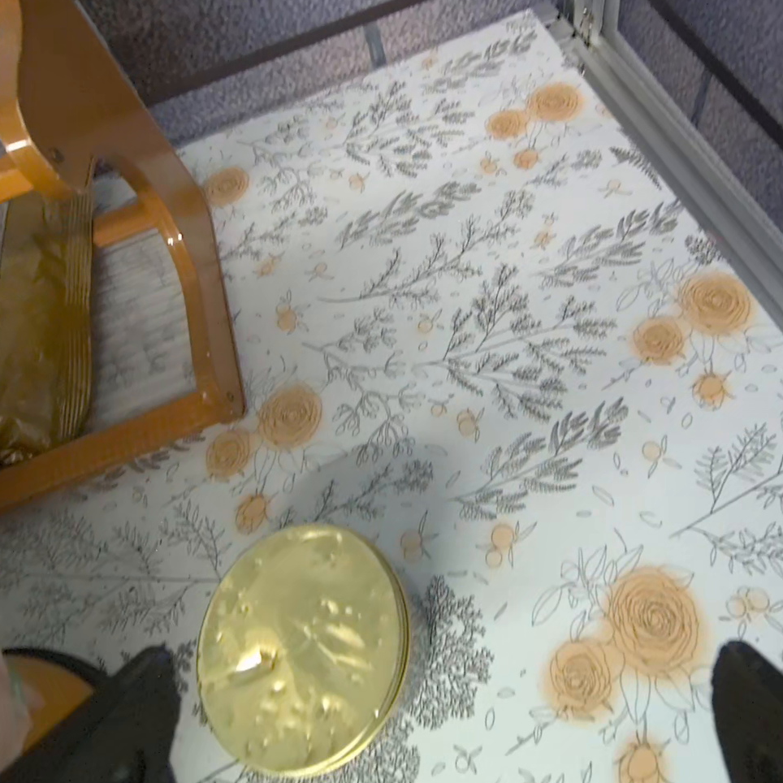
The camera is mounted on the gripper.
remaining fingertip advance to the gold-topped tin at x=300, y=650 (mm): 79
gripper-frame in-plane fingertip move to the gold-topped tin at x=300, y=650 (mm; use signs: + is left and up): (54, -98)
